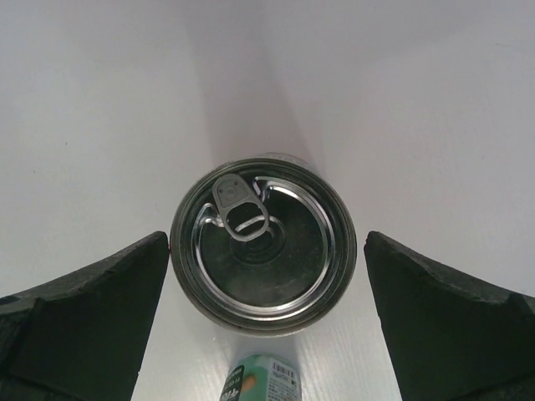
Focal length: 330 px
**Question:** Moving straight at a fixed speed, which of the tall can at (262, 241) or the pale-lidded can at (261, 378) would take the camera more seconds to touch?
[A] the pale-lidded can
[B] the tall can
**Answer:** A

**Question:** After applying np.flipud to the image, which would appear higher, the pale-lidded can at (261, 378) or the tall can at (262, 241)?
[A] the pale-lidded can
[B] the tall can
**Answer:** A

